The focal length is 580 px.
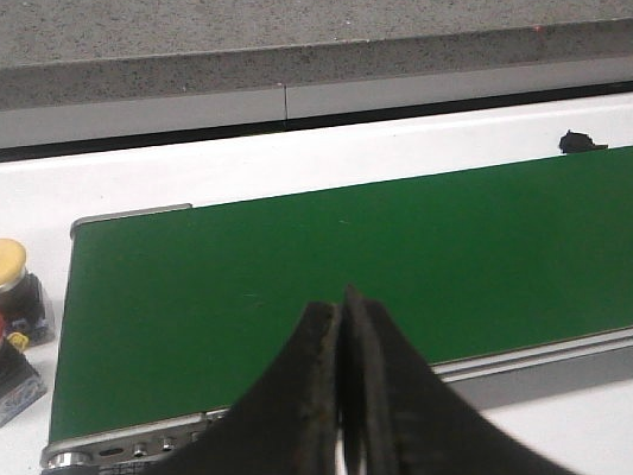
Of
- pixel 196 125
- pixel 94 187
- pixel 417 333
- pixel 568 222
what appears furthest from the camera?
pixel 196 125

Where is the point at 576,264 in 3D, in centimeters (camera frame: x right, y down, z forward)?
(16.6, 1.7, 36.8)

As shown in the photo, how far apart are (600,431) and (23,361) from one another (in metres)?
0.36

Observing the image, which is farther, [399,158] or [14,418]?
[399,158]

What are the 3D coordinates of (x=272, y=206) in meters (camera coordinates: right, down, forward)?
(-0.030, -0.022, 0.405)

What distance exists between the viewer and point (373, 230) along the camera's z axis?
38.9cm

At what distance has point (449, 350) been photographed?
330 millimetres

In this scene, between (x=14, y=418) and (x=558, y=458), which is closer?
(x=558, y=458)

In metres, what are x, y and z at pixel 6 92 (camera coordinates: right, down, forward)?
(-0.255, -0.120, 0.488)

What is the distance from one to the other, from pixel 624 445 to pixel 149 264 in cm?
31.4

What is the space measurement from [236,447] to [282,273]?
0.30m

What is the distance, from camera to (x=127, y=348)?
1.093ft

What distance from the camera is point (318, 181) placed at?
0.52 m

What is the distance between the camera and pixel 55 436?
0.984ft

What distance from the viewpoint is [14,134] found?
1.737 feet

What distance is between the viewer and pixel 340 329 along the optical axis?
0.11 metres

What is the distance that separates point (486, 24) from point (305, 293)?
0.33m

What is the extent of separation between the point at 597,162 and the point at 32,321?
16.31 inches

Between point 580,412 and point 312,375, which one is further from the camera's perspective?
point 580,412

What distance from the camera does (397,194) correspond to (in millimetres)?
411

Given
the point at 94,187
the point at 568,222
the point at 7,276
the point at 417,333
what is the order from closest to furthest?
the point at 417,333 → the point at 7,276 → the point at 568,222 → the point at 94,187

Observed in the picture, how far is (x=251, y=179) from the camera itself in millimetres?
522

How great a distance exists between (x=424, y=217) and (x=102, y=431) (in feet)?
0.76
